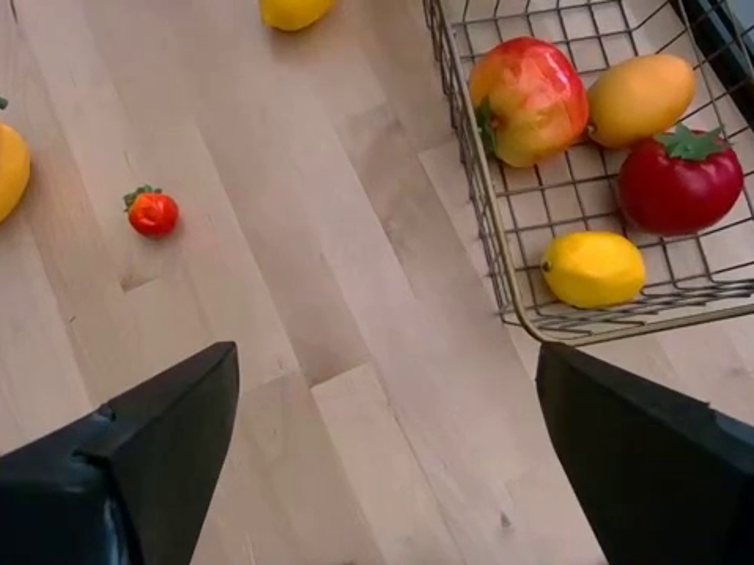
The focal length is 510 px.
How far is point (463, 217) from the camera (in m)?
0.375
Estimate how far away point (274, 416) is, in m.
0.351
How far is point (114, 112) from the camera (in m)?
0.388
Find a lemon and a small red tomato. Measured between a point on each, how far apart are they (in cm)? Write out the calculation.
Lemon: at (591, 266), depth ≈ 32.1 cm
Small red tomato: at (682, 173), depth ≈ 31.5 cm
Difference in the image plane ≈ 7.9 cm
Depth difference = 32.1 − 31.5 = 0.6 cm
Total distance = √(difference in the image plane² + depth difference²) = √(7.9² + 0.6²) = 7.9 cm
